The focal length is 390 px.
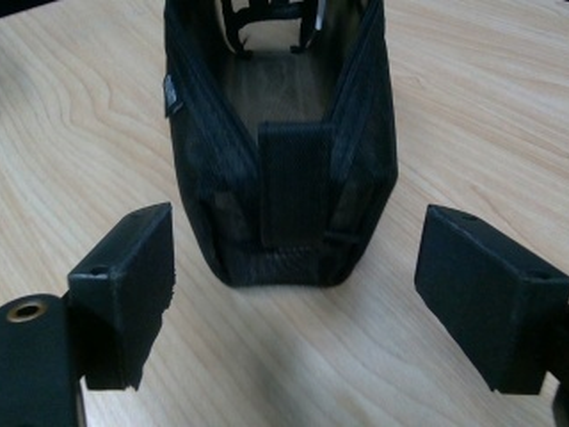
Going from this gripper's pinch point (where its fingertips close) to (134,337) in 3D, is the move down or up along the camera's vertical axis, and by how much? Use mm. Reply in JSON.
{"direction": "down", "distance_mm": 17}

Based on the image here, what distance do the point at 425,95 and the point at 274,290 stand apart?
0.553ft

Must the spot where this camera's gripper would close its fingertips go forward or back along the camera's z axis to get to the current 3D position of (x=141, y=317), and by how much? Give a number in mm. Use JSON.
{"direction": "back", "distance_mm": 39}

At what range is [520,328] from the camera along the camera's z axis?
7.2 cm

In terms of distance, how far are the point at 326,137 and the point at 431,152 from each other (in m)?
0.135

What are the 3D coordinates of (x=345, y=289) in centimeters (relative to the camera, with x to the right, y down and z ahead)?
(2.5, 3.1, 16.2)

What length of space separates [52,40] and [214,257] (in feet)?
0.913

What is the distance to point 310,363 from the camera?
0.142m

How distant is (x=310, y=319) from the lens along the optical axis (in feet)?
0.503

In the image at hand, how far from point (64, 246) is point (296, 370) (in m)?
0.119

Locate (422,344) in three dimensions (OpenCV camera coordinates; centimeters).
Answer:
(5.1, 4.9, 14.8)

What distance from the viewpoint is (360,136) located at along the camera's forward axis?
0.121 metres

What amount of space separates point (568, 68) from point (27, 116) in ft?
1.175

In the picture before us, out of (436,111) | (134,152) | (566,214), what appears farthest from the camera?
(436,111)

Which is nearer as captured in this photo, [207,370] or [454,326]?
[454,326]

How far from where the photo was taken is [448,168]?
209 millimetres

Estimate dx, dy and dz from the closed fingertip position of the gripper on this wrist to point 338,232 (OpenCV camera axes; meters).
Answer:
(0.018, 0.000, 0.022)

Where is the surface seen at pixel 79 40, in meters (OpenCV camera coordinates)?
(-0.167, -0.141, 0.301)

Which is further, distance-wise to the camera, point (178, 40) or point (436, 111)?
point (436, 111)

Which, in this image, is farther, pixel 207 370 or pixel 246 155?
pixel 207 370

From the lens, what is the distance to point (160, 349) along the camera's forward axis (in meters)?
0.144

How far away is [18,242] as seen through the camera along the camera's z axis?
17.4 cm

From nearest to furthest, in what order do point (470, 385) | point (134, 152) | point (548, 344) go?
1. point (548, 344)
2. point (470, 385)
3. point (134, 152)

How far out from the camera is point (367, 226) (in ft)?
0.446

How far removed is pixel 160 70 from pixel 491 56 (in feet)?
0.770

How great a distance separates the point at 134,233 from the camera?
0.256ft

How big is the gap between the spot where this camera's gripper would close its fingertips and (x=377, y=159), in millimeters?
37
